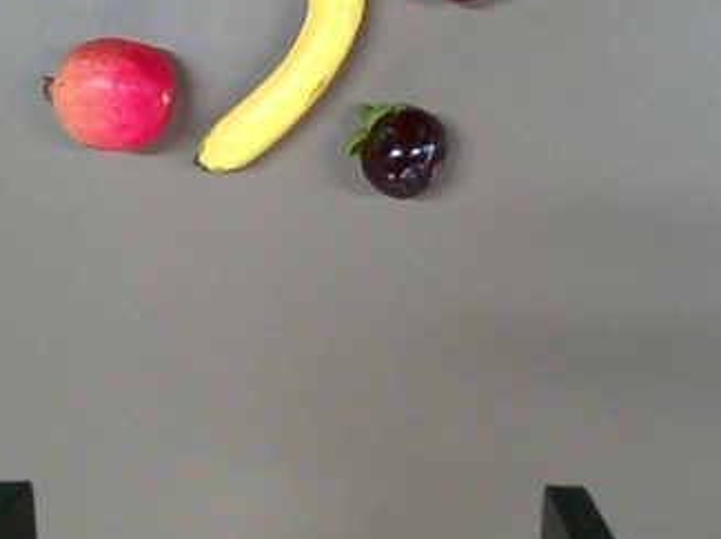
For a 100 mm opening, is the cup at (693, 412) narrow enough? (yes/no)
I can't see the cup here.

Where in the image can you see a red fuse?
I can't answer that: there isn't a red fuse in the photo.

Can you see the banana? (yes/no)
Yes

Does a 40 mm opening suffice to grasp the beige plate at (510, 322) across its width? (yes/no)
I don't see any beige plate in this image.

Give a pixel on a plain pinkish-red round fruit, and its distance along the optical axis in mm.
(116, 94), 549 mm

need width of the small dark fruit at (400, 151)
60 mm

